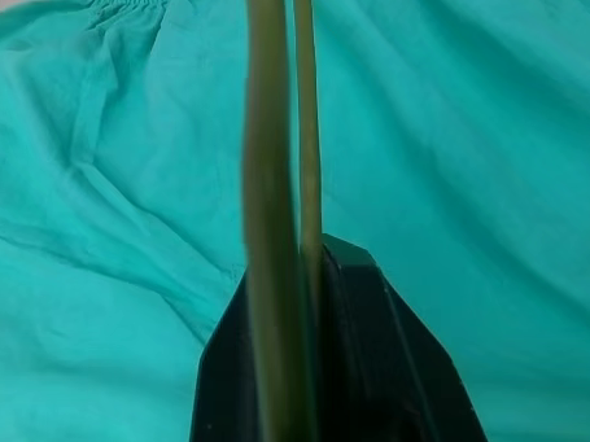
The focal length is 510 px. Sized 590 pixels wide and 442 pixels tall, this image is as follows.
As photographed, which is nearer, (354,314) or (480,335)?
(354,314)

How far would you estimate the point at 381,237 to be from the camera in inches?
7.48

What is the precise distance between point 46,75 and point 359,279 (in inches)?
8.50

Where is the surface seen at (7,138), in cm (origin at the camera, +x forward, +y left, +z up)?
(22.5, 13.3, 3.9)

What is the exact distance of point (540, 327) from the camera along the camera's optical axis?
0.548 feet

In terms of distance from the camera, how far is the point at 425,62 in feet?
0.702

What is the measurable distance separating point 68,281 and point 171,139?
0.237 ft

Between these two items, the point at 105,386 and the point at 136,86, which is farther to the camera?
the point at 136,86

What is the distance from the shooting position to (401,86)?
20.7cm

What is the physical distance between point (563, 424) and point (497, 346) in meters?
0.027

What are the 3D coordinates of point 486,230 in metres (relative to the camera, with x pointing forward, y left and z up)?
(0.182, -0.066, -0.003)

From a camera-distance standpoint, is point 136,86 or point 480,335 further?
point 136,86

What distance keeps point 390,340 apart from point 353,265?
0.013m

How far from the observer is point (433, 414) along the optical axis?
0.202 ft

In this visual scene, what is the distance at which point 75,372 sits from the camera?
184 mm

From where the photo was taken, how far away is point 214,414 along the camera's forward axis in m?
0.061

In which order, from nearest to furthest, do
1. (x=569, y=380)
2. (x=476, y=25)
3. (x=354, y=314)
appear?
1. (x=354, y=314)
2. (x=569, y=380)
3. (x=476, y=25)

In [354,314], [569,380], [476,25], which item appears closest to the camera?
[354,314]

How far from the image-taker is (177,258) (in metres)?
0.194

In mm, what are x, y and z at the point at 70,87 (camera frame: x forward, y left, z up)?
(230, 105, 63)

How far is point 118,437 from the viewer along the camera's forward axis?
173 mm

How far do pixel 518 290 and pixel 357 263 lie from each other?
0.116 m

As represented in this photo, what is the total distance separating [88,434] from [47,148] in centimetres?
11.9
